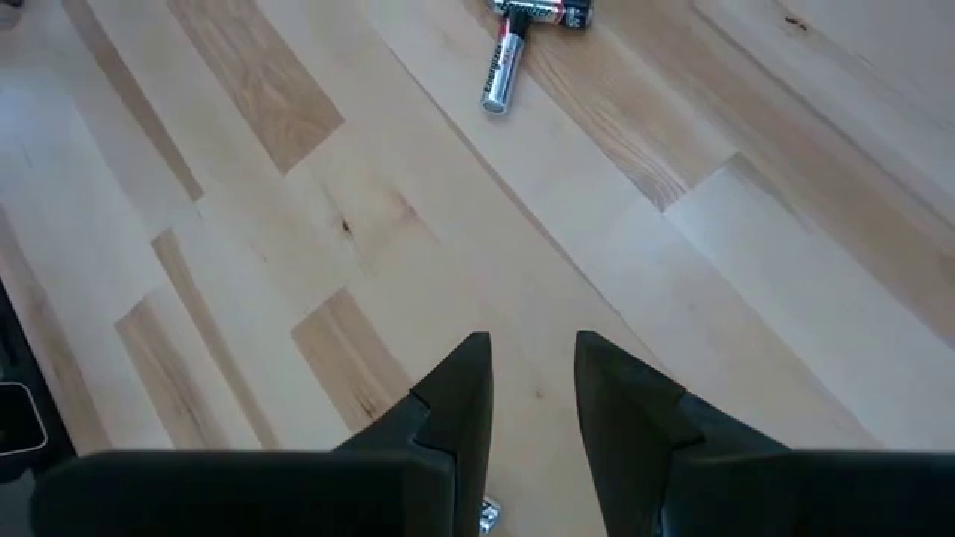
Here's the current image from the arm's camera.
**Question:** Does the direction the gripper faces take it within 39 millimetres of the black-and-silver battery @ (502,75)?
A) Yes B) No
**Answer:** B

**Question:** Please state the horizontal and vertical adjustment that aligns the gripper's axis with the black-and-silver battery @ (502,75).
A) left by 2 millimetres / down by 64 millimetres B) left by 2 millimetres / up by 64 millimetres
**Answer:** B

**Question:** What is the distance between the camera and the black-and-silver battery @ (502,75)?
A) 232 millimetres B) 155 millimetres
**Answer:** A

